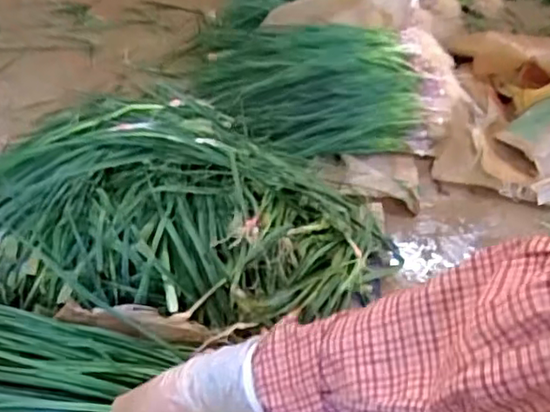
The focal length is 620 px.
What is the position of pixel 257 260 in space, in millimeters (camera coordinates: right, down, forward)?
(-21, 68, 771)

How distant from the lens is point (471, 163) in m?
1.444

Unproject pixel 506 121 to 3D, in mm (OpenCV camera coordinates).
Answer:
(501, -182, 1333)

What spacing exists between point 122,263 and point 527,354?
0.572 metres

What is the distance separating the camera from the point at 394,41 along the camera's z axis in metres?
1.443

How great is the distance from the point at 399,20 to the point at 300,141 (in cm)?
56.0

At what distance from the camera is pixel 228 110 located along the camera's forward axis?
142.3 cm

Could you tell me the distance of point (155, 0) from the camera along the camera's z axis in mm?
2360

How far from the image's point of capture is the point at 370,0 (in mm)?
1610

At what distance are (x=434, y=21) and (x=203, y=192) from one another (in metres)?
1.350

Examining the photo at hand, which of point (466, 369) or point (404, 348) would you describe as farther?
point (404, 348)

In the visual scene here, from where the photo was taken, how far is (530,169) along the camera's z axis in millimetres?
1297

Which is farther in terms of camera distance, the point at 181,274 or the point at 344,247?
the point at 344,247

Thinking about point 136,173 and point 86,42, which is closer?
point 136,173

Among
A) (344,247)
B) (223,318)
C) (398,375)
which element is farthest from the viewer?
(344,247)

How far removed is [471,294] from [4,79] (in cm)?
164.5

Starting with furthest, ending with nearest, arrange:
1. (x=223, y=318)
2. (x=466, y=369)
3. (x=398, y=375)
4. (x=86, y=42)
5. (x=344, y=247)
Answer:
(x=86, y=42), (x=344, y=247), (x=223, y=318), (x=398, y=375), (x=466, y=369)

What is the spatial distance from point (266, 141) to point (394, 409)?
108.8 centimetres

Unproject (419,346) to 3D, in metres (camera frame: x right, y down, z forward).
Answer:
(0.082, 0.080, 0.343)

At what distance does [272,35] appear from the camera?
1.516 meters

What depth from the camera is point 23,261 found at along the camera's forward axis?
757mm

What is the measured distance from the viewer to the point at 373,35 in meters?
1.463

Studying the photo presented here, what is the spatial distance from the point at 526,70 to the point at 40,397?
4.698 feet
